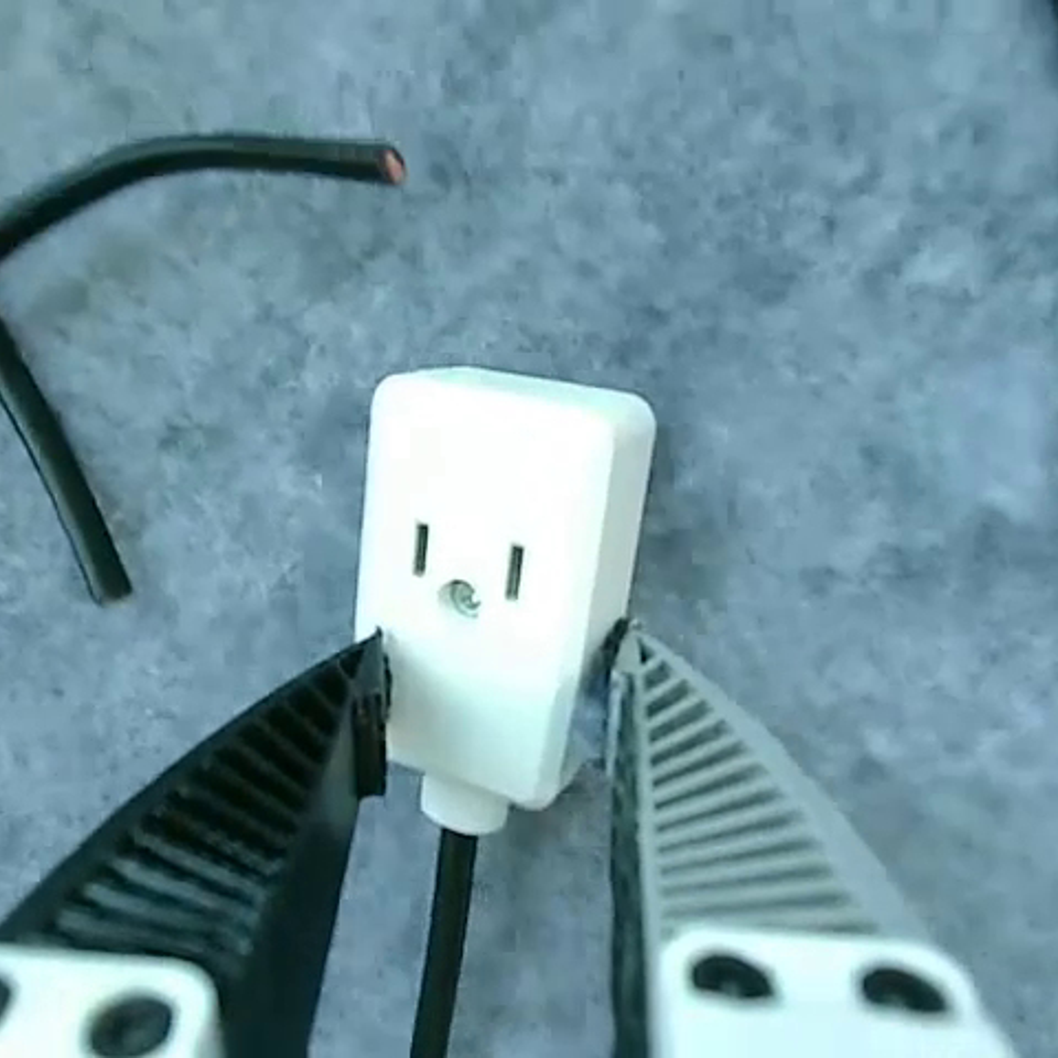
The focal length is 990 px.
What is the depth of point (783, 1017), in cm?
7.2
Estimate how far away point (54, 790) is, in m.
0.166
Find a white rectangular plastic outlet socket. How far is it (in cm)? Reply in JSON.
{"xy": [501, 519], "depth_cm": 12.3}
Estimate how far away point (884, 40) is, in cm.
11.8
